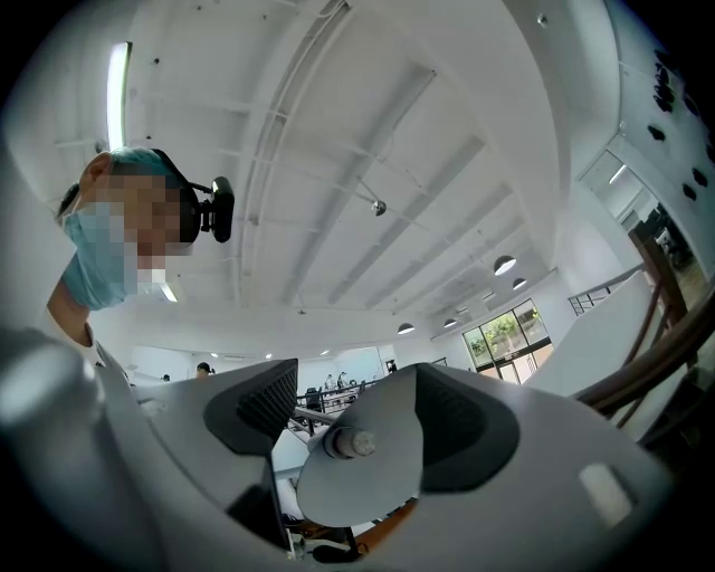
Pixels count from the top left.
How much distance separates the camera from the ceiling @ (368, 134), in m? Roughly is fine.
1.90
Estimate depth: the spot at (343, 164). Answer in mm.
2229
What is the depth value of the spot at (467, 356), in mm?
6017
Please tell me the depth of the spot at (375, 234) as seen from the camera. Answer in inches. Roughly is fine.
141
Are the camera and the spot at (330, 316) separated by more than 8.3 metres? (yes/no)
no
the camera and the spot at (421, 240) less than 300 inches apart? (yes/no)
yes
